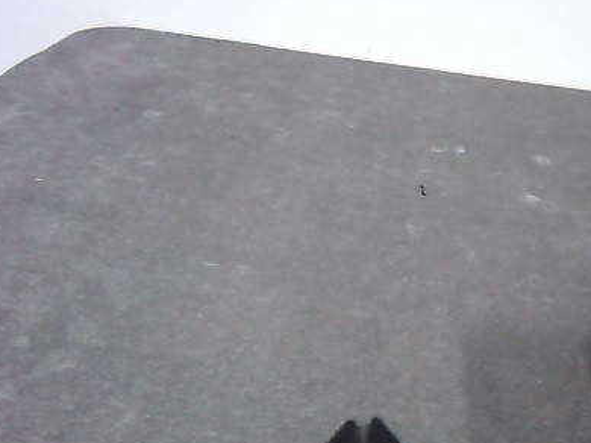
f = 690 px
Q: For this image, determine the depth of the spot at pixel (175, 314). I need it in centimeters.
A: The spot at pixel (175, 314) appears at a camera distance of 34.6 cm.
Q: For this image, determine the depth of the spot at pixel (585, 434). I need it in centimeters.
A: The spot at pixel (585, 434) appears at a camera distance of 28.6 cm.
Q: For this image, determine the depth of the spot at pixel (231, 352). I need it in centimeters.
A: The spot at pixel (231, 352) appears at a camera distance of 32.4 cm.
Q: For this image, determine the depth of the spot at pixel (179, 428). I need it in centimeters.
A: The spot at pixel (179, 428) appears at a camera distance of 28.1 cm.
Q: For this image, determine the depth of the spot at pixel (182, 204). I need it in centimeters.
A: The spot at pixel (182, 204) appears at a camera distance of 44.5 cm.
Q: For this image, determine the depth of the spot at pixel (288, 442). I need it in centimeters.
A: The spot at pixel (288, 442) appears at a camera distance of 27.7 cm.
